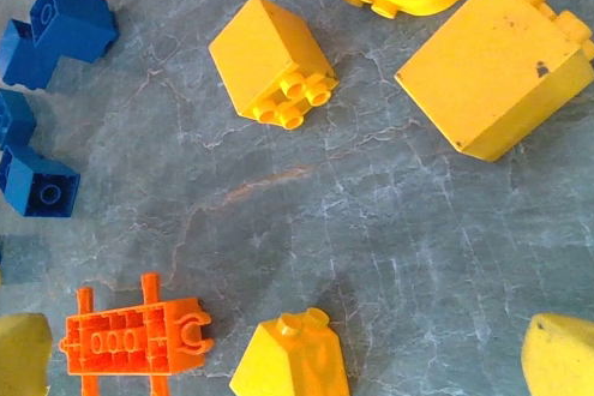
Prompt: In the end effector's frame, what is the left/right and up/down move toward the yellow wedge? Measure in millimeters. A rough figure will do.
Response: Right 1 mm; down 60 mm

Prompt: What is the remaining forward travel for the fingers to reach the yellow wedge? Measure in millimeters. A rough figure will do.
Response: 40 mm

